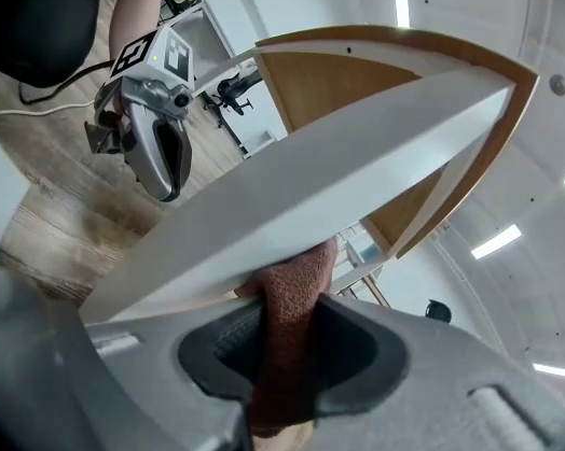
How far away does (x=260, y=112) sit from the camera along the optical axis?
2.80 metres

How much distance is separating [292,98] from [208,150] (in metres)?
0.99

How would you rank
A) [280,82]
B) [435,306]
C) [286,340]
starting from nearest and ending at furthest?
[286,340]
[280,82]
[435,306]

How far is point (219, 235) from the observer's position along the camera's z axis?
2.95 inches

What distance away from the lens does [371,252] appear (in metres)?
1.66

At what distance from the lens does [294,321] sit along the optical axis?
0.09 metres

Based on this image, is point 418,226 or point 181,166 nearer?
point 181,166

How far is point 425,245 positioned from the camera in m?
3.17

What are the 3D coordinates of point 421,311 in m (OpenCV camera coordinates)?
(2.978, 1.975, 2.648)

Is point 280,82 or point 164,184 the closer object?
point 164,184

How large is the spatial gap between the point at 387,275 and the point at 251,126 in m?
4.45

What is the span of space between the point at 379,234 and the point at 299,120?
2.605ft

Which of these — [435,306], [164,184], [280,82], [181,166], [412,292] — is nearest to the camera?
[164,184]

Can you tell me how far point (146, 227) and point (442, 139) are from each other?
0.66 m

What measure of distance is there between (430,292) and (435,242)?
115.2cm

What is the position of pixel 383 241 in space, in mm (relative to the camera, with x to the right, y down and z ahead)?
(470, 82, 680)

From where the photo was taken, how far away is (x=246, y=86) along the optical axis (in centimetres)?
200.4

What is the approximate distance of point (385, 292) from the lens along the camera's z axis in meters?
3.14

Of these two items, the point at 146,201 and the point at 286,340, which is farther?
the point at 146,201

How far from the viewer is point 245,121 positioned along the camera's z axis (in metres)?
2.84

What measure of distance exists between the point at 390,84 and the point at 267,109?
3324 millimetres

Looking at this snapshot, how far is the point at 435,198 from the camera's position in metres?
0.22

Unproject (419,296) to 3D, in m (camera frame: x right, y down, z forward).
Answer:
(3.025, 1.668, 2.790)
